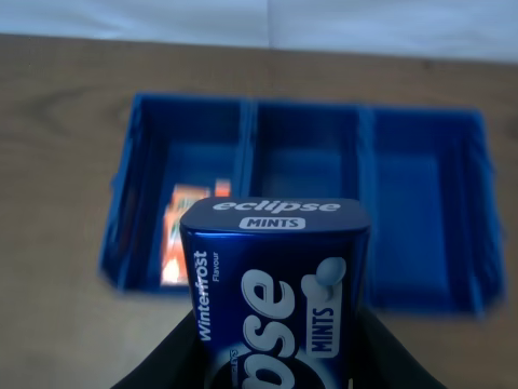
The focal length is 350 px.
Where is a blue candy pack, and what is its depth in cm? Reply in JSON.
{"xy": [276, 250], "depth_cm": 6.1}
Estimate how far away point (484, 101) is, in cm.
40.2
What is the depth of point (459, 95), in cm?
40.4
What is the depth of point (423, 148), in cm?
35.6
